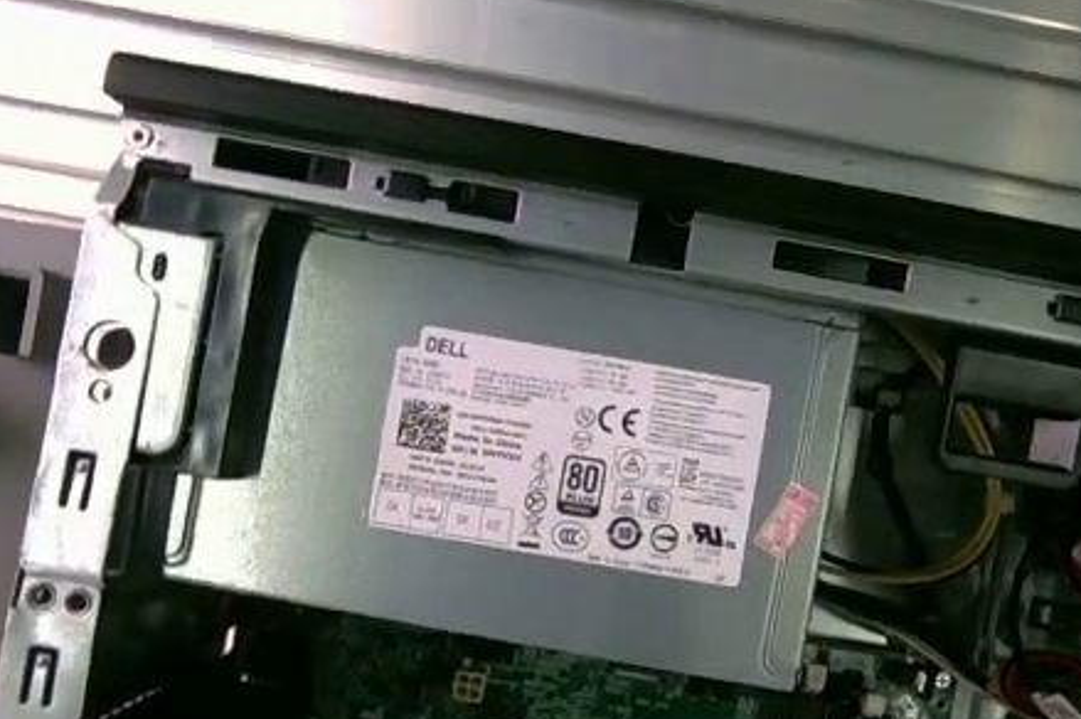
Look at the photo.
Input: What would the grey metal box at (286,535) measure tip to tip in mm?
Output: approx. 111 millimeters
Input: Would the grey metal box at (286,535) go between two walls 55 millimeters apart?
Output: no
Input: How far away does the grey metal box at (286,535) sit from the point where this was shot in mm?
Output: approx. 200 millimeters
